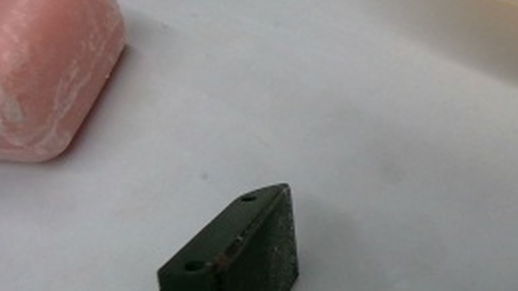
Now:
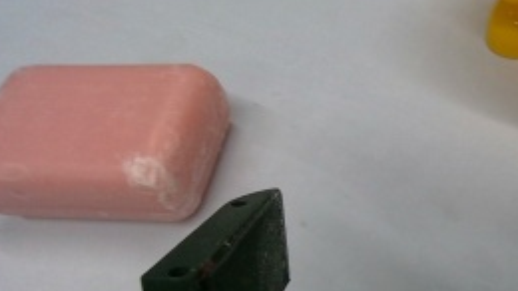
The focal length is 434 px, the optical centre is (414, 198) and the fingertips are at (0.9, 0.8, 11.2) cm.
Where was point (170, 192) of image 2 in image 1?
[12, 120]
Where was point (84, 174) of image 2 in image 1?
out of view
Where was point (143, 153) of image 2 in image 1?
out of view
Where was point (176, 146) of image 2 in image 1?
[23, 59]
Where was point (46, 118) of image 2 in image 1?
out of view
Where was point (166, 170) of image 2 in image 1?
[3, 90]
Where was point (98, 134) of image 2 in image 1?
out of view
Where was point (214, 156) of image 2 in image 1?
[96, 83]
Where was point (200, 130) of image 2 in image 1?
[67, 44]
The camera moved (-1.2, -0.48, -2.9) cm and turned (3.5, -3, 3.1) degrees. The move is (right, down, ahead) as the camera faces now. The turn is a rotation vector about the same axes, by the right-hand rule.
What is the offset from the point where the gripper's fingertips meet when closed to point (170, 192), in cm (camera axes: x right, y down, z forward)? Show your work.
In image 1: (12, 120)
Lens distortion: small
Without the rotation = (12, 120) rotated by (-3.5, 3, -3.1) degrees = (52, 170)
Shift in x = 52 - 170 = -118 px
Pixels from centre = 52 - 414 = -362 px
Depth = (focal length * move right - pixels from centre * move ahead) / shift = (434 * (-1.2) - (-362) * (-2.9)) / (-118) = (-520.8 - 1049.8) / (-118) = -1570.6 / (-118) = 13.3 cm
Right of the camera = (x - centre x) * depth / focal length = (170 - 414) * 13.3 / 434 = -7.5 cm
Down from the camera = (y - centre y) * depth / focal length = (192 - 198) * 13.3 / 434 = -0.2 cm
Offset = (right, down, depth) - fingertips = (-7.5, -0.2, 13.3) - (0.9, 0.8, 11.2) = (-8.4, -1.0, 2.1) cm
Between the fingers? no
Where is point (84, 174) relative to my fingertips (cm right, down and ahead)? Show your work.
In image 1: out of view, so can't triangulate
Depth by eye ≈ 12.9 cm
Right of the camera = (x - centre x) * depth / focal length = (84 - 414) * 12.9 / 434 = -9.8 cm
Down from the camera = (y - centre y) * depth / focal length = (174 - 198) * 12.9 / 434 = -0.7 cm
Offset = (right, down, depth) - fingertips = (-9.8, -0.7, 12.9) - (0.9, 0.8, 11.2) = (-10.7, -1.5, 1.7) cm
Between the fingers? no
